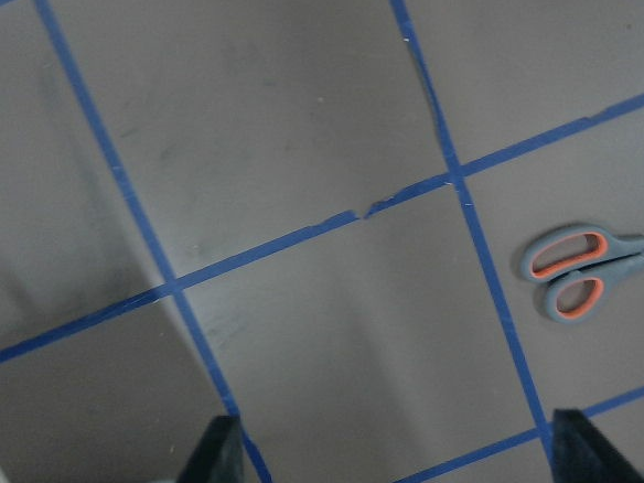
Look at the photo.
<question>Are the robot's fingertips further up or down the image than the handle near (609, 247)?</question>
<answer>down</answer>
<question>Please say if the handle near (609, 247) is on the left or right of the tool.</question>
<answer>right</answer>
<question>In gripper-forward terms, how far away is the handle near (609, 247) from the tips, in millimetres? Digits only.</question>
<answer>258</answer>
